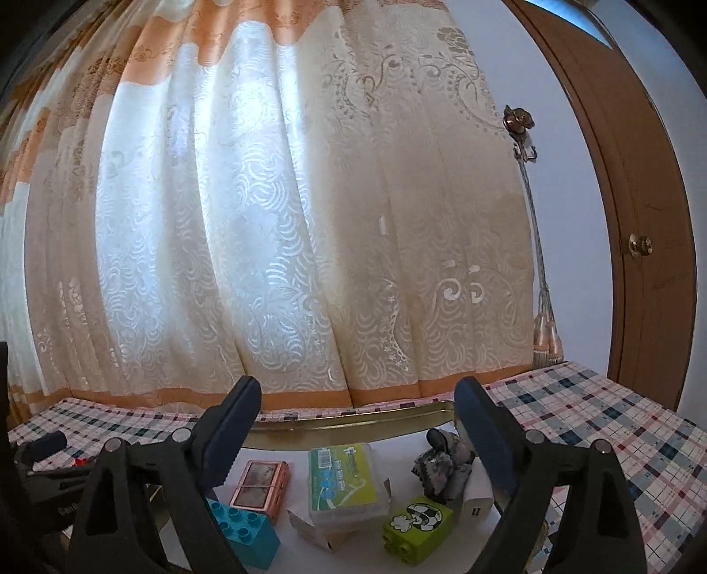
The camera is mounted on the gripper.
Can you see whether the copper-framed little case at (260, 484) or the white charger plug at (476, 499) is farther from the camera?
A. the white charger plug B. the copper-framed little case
B
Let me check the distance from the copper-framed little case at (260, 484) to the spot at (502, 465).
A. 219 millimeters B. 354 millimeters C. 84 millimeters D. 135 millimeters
A
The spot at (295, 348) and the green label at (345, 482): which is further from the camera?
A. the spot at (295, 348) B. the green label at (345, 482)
A
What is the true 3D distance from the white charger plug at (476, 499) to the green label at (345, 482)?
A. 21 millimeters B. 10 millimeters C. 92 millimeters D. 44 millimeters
C
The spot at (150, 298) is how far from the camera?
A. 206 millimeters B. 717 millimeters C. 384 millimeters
C
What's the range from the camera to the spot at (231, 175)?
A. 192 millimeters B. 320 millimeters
B
